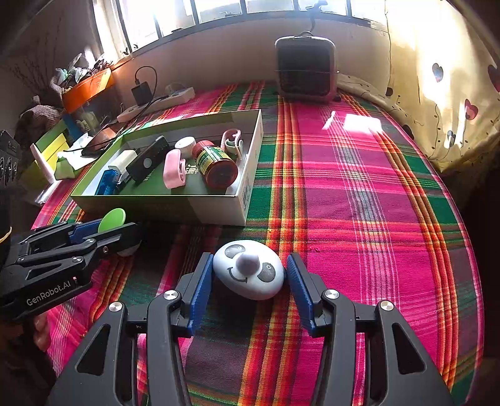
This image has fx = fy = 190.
Operator: Imagine walking toward the camera from a point far beyond both objects along its line of sight. Which would you reach second, the power strip at (179, 97) or the white egg-shaped panda-face toy at (245, 265)?
Robot: The white egg-shaped panda-face toy.
Operator: Cropping in from just one edge, from which edge, top or bottom, would the power strip at (179, 97) survive longer than the white egg-shaped panda-face toy at (245, 265)?
Robot: Bottom.
